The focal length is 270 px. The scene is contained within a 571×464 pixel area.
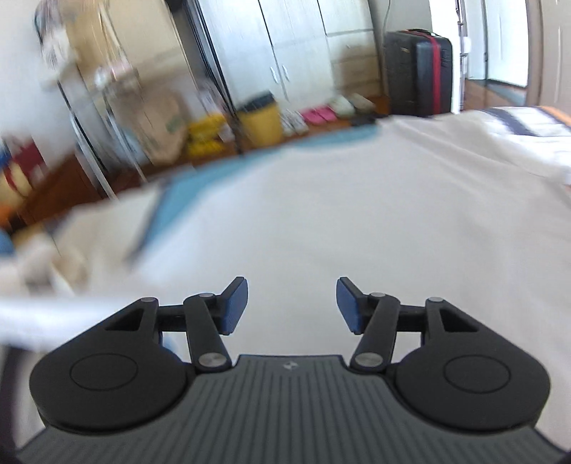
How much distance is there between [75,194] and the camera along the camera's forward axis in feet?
2.95

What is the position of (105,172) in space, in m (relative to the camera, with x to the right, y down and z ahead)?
(-1.260, -0.326, 1.482)

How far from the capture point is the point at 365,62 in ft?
5.11

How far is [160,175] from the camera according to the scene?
146.8 centimetres

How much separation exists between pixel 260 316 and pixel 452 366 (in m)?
0.20

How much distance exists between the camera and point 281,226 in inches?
12.44

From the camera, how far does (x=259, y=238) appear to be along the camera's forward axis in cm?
31.2

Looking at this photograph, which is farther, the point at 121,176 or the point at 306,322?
the point at 121,176

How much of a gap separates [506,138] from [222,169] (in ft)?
1.74

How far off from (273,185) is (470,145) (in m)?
0.32

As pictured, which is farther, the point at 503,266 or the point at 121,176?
the point at 121,176

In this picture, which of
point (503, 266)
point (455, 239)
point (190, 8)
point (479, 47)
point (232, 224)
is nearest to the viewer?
point (503, 266)

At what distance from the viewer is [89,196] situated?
99.2cm

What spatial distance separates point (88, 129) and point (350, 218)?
74.69 inches

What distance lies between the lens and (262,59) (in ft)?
4.69

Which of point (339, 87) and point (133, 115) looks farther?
point (339, 87)

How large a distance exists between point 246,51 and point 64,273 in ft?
5.07

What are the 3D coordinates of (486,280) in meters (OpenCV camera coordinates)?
(0.179, 0.054, 0.188)

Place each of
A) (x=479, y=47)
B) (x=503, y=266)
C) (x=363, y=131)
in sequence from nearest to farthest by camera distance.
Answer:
(x=503, y=266), (x=363, y=131), (x=479, y=47)

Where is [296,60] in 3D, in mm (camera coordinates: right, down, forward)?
(43, -1016, 1475)

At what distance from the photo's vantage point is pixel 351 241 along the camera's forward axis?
0.890ft

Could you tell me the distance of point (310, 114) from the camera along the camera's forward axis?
163.7 centimetres

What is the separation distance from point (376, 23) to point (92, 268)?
1941 mm
